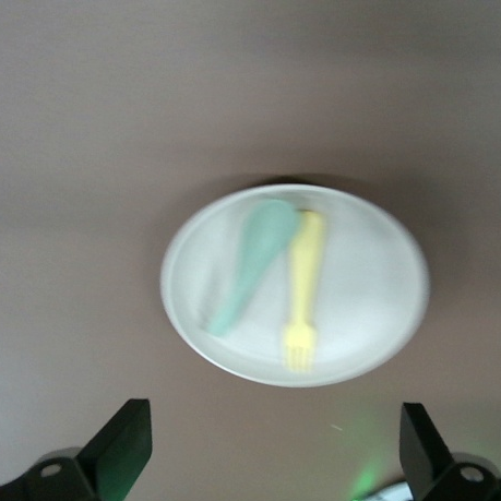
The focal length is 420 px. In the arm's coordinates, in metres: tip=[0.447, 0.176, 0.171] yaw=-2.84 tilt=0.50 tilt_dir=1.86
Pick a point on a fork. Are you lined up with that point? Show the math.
Fork: at (306, 246)
Spot straight below the gripper: (289, 223)
Offset right in the picture ~ 0.012 m
Offset up in the picture ~ -0.022 m
Picture right, in the arm's axes = (cos(yaw), sin(yaw)) = (cos(-2.84), sin(-2.84)) = (-0.955, -0.297)
Picture up, in the arm's axes = (-sin(yaw), cos(yaw)) = (0.297, -0.955)
Move = offset right * picture right + offset up * picture up = 0.012 * (-0.955, -0.297) + (-0.022) * (0.297, -0.955) = (-0.018, 0.017) m
Target = tip + move = (0.447, 0.176) + (-0.018, 0.017) = (0.429, 0.193) m
Distance to move = sqrt((-0.018)**2 + 0.017**2) = 0.025 m
Lined up (within 0.02 m)? 0.025 >= 0.02, so no
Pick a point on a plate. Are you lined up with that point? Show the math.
Plate: at (371, 299)
Spot straight below the gripper: (289, 223)
Offset right in the picture ~ 0.066 m
Offset up in the picture ~ -0.077 m
Picture right, in the arm's axes = (cos(yaw), sin(yaw)) = (cos(-2.84), sin(-2.84)) = (-0.955, -0.297)
Picture up, in the arm's axes = (-sin(yaw), cos(yaw)) = (0.297, -0.955)
Move = offset right * picture right + offset up * picture up = 0.066 * (-0.955, -0.297) + (-0.077) * (0.297, -0.955) = (-0.086, 0.054) m
Target = tip + move = (0.447, 0.176) + (-0.086, 0.054) = (0.361, 0.230) m
Distance to move = sqrt((-0.086)**2 + 0.054**2) = 0.102 m
Lined up (within 0.02 m)? 0.102 >= 0.02, so no
